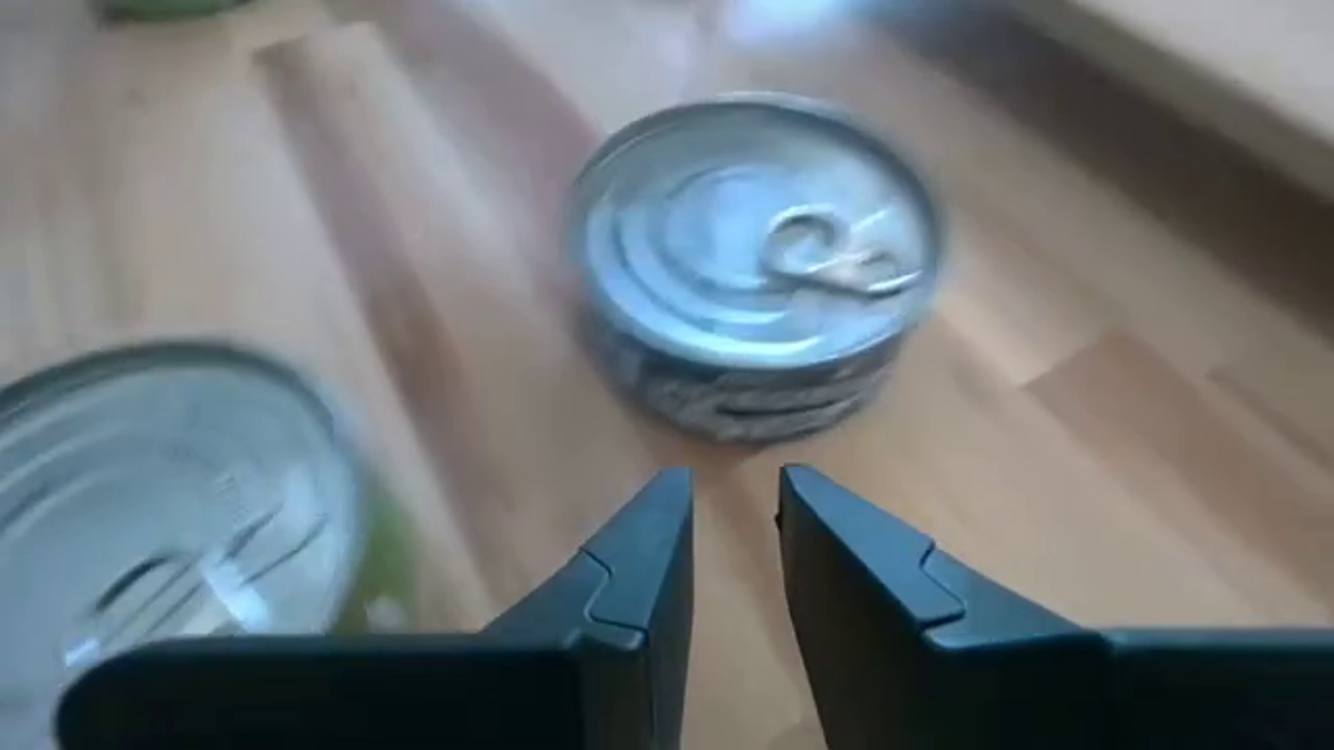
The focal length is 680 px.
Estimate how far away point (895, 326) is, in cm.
13.9
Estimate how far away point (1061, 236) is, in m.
0.196
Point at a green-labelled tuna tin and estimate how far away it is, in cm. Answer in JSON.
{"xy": [201, 521], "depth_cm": 11.2}
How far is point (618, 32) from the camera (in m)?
0.253
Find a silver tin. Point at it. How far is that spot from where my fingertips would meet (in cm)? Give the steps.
Where the fingertips would meet: at (745, 491), depth ≈ 10.9 cm
Silver tin: at (757, 226), depth ≈ 15.3 cm
Ahead = object depth - fingertip depth = 15.3 - 10.9 = 4.4 cm
Right of the fingertips ≈ 0.7 cm
Down from the fingertips ≈ -5.2 cm
Total distance = sqrt(ahead^2 + right^2 + down^2) = sqrt(4.4^2 + 0.7^2 + (-5.2)^2) = 6.8 cm
